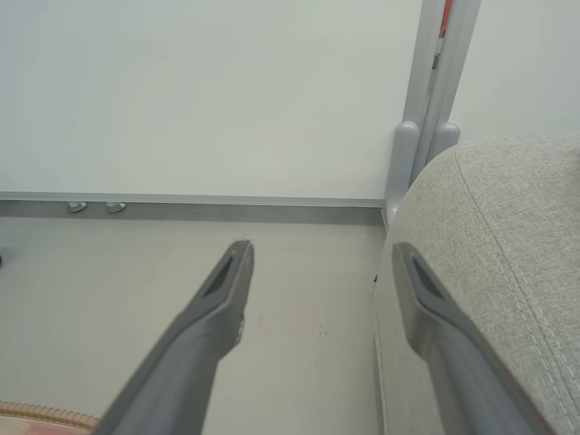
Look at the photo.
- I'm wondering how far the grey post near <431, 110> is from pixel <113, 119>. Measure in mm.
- approx. 517 millimetres
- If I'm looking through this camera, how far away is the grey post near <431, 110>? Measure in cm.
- approx. 53.5 centimetres
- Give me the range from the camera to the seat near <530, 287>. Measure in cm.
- approx. 16.9 centimetres
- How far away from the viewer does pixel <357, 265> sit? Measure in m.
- approx. 0.617 metres
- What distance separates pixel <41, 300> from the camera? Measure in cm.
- approx. 58.0 centimetres
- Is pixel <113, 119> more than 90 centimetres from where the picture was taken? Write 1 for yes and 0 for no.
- 0
